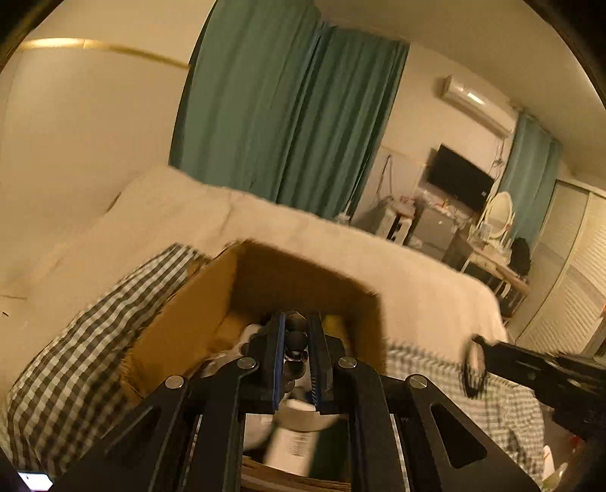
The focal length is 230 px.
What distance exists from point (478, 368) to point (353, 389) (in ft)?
1.95

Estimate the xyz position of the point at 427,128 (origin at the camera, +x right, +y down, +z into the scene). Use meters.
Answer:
(1.277, -1.242, 1.701)

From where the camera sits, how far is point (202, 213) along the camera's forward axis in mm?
571

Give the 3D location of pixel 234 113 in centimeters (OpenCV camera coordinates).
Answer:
(-34.9, -84.7, 113.8)

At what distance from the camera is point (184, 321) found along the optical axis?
22.8cm

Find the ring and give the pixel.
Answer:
(473, 372)

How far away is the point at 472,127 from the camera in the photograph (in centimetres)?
151.7

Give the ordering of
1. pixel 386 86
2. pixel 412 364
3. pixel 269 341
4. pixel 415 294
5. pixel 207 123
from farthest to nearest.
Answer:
1. pixel 386 86
2. pixel 207 123
3. pixel 415 294
4. pixel 412 364
5. pixel 269 341

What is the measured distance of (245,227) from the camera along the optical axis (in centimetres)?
56.4

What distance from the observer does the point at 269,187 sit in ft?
7.55

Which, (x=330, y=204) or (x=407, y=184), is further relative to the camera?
(x=330, y=204)

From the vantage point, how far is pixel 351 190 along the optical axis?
2206 mm

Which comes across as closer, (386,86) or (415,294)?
(415,294)

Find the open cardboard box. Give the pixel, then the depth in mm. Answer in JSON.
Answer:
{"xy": [189, 321], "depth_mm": 241}

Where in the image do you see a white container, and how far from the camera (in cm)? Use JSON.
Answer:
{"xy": [295, 435], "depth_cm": 17.9}

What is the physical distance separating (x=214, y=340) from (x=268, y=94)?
1679 millimetres

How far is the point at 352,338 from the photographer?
32.3cm

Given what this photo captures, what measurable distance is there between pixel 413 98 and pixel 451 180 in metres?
0.88

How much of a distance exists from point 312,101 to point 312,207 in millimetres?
1124

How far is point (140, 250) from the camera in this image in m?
0.41
